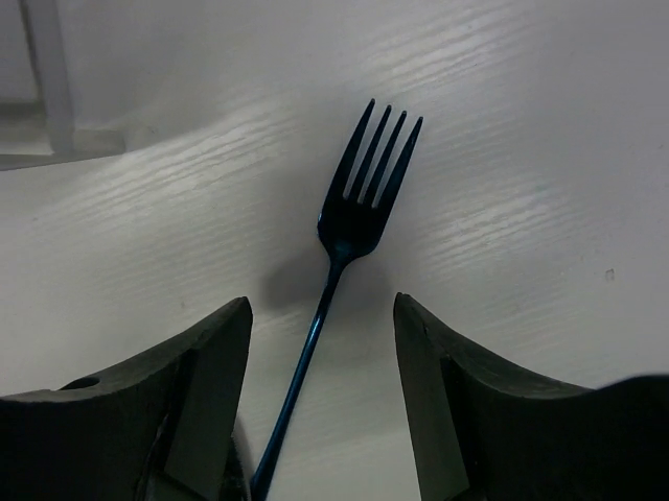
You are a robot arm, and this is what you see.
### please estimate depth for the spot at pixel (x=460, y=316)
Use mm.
166 millimetres

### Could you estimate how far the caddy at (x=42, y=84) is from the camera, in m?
0.124 metres

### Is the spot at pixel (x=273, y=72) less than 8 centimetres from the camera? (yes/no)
No

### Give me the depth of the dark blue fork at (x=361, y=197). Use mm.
150 millimetres

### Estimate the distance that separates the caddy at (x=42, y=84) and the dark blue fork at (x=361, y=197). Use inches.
4.2 inches

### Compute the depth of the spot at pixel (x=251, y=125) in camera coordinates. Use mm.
145 millimetres

